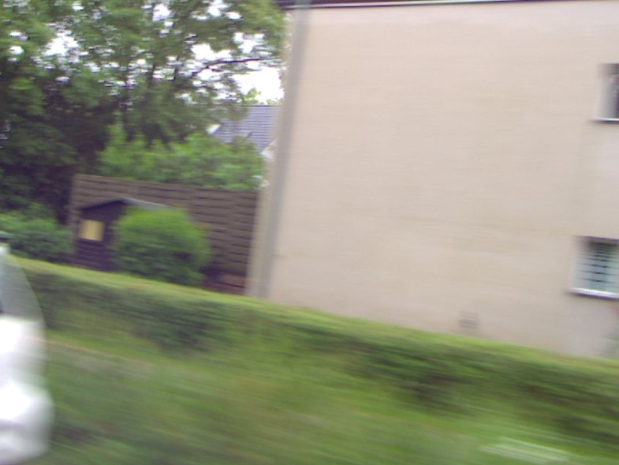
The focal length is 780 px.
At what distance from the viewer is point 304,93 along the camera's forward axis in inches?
599

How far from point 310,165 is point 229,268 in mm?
4017

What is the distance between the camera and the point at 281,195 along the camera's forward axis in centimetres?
1518

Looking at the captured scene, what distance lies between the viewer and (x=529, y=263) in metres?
13.6

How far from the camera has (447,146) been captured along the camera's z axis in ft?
46.5

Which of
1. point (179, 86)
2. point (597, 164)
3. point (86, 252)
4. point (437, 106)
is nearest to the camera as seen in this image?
point (597, 164)

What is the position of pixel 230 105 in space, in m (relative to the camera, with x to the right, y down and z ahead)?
(-2.91, -4.48, 28.54)

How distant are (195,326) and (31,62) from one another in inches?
488

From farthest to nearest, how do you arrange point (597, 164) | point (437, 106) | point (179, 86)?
1. point (179, 86)
2. point (437, 106)
3. point (597, 164)

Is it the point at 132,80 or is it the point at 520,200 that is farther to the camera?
the point at 132,80

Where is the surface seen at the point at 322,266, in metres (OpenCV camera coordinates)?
(0.20, 0.61, 14.80)

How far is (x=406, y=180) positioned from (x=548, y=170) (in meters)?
2.23

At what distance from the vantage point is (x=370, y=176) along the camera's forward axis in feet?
48.0

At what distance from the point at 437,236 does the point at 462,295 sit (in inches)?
41.7

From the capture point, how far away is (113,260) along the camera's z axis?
1642 centimetres

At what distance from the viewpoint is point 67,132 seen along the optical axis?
984 inches

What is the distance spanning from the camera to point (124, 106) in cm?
2759

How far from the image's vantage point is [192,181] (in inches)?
871

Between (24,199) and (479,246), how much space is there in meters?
15.4

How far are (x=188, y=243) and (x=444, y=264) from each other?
4456 mm

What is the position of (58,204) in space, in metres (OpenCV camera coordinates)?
(-9.13, -0.99, 27.40)

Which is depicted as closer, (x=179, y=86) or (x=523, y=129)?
(x=523, y=129)

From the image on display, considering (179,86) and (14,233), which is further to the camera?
(179,86)
